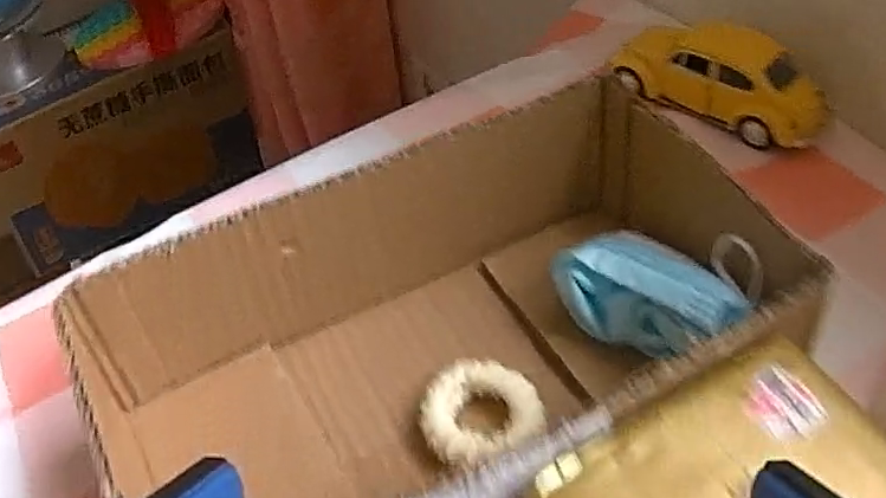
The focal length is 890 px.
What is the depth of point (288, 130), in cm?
90.4
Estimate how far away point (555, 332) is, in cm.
33.6
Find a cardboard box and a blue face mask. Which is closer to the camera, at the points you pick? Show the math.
Cardboard box: pixel (280, 341), depth ~ 33.8 cm
Blue face mask: pixel (635, 292), depth ~ 30.0 cm
Depths: 30.0 < 33.8
Closer: blue face mask
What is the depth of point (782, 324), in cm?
25.8
